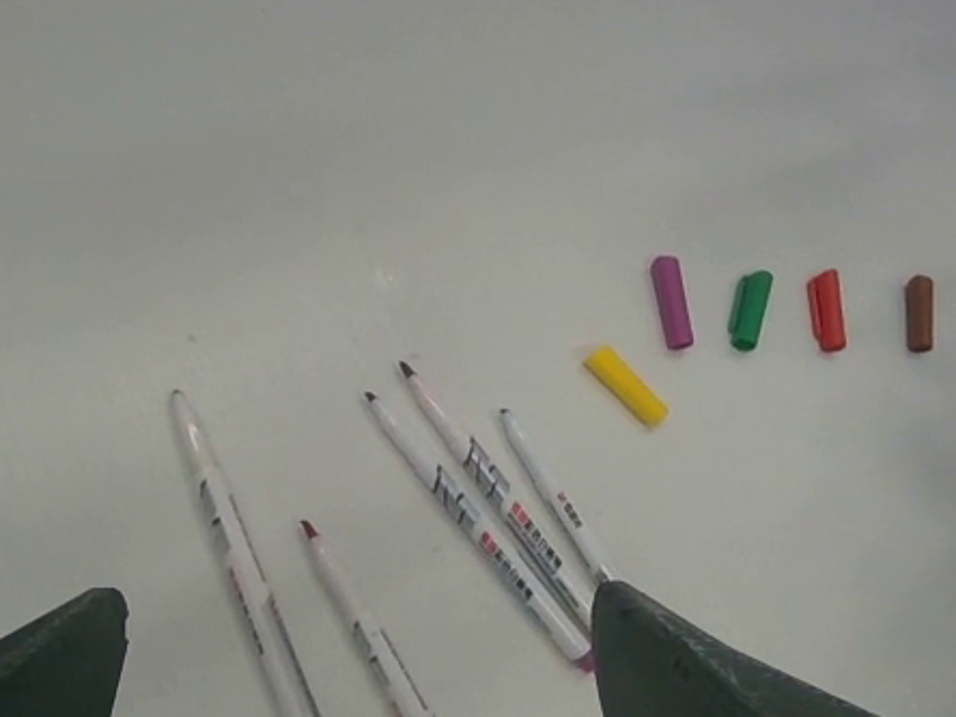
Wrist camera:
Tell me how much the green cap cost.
I can't tell what the green cap cost from a photo.
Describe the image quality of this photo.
The photo is somewhat soft and grainy, with dull, muted lighting.
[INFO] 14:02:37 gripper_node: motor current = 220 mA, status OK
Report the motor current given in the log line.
The motor current is 220 mA.
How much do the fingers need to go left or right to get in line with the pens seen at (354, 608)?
0.8 cm left.
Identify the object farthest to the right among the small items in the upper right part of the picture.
It is a brown pen cap.
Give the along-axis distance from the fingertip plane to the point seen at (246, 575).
About 7.5 cm.
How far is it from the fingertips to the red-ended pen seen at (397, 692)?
About 14.1 cm.
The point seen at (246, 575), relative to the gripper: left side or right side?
Left.
